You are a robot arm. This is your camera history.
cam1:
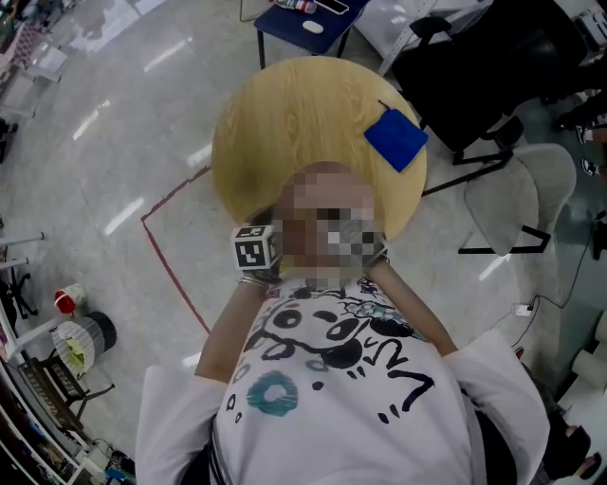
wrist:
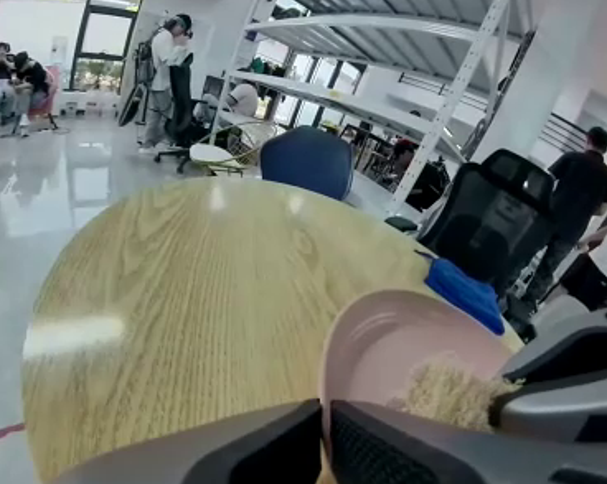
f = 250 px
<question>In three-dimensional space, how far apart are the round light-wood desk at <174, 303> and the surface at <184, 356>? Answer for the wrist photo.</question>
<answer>0.043 meters</answer>
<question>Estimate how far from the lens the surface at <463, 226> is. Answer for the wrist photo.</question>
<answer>1.086 meters</answer>
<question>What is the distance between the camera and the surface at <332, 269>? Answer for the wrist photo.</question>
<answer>0.276 meters</answer>
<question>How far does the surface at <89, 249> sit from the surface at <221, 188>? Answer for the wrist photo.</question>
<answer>0.208 meters</answer>
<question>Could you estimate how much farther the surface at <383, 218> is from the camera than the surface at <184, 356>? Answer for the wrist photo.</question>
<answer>0.898 meters</answer>
